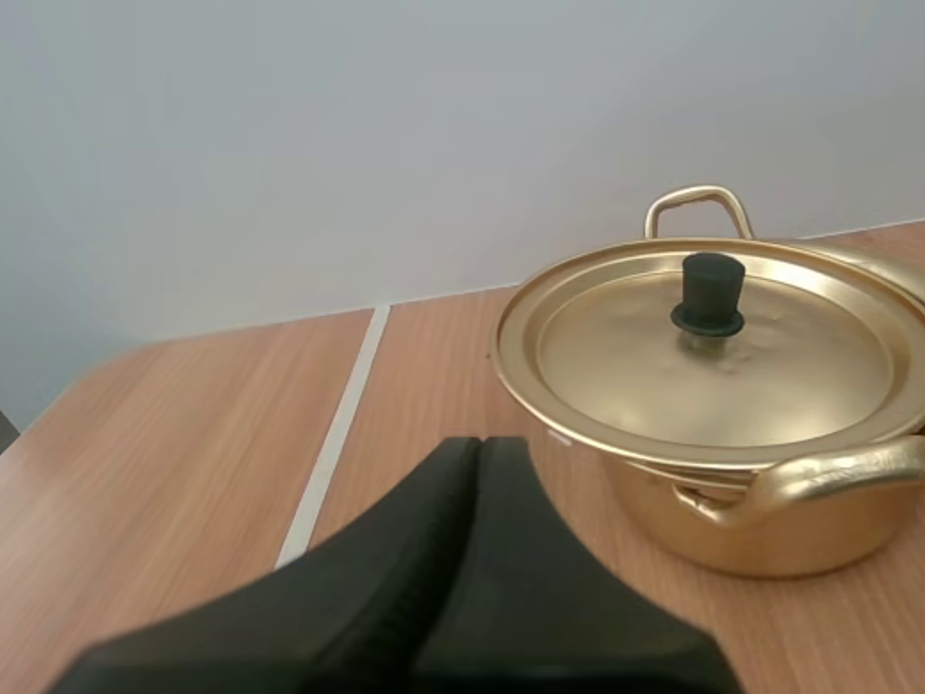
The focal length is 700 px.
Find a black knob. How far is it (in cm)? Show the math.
Location: (708, 298)
Opposite edges: (707, 252), (707, 339)
Size in the image = 339 − 252 = 87 px
True size ≈ 3.4 cm
Depth = focal length × true size / size in the image = 700 × 3.4 / 87 = 27.4 cm
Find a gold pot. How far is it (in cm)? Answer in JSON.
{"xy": [760, 420], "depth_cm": 22.6}
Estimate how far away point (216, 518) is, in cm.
33.1
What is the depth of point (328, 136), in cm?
43.7
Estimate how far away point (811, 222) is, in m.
0.482
